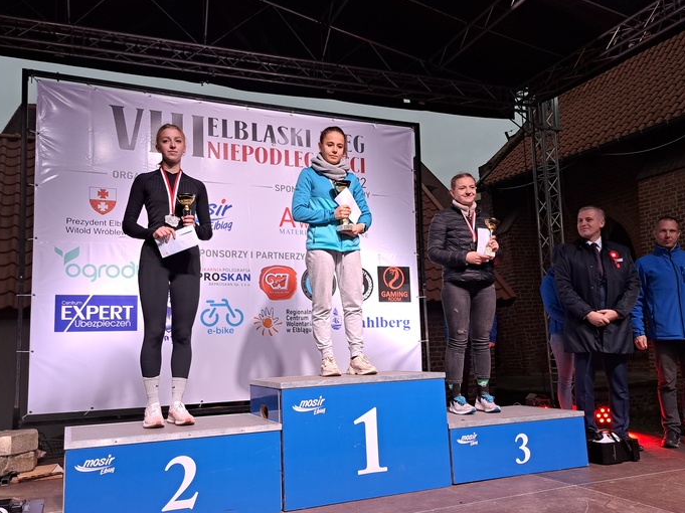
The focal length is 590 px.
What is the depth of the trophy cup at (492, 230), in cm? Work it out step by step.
Opposite edges: (491, 217), (491, 258)
True size ≈ 27.9 cm
Apparent size = 258 - 217 = 41 px
Depth = focal length × true size / apparent size = 590 × 27.9 / 41 = 401.5 cm
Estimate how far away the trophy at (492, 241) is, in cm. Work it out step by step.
Opposite edges: (491, 217), (491, 257)
True size ≈ 27.7 cm
Apparent size = 257 - 217 = 40 px
Depth = focal length × true size / apparent size = 590 × 27.7 / 40 = 408.6 cm
